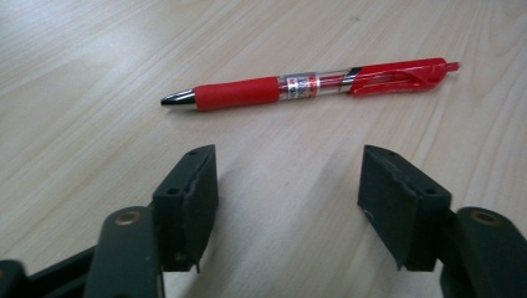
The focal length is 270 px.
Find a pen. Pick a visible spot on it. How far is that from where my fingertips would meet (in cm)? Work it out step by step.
Where the fingertips would meet: pixel (288, 164), depth ≈ 11.2 cm
Pen: pixel (414, 76), depth ≈ 13.0 cm
Forward = object depth - fingertip depth = 13.0 - 11.2 = 1.8 cm
Right of the fingertips ≈ 6.3 cm
Down from the fingertips ≈ -4.2 cm
Distance = sqrt(forward^2 + right^2 + down^2) = sqrt(1.8^2 + 6.3^2 + (-4.2)^2) = 7.8 cm
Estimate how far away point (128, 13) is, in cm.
16.9
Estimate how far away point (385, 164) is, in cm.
7.9
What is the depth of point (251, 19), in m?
0.17
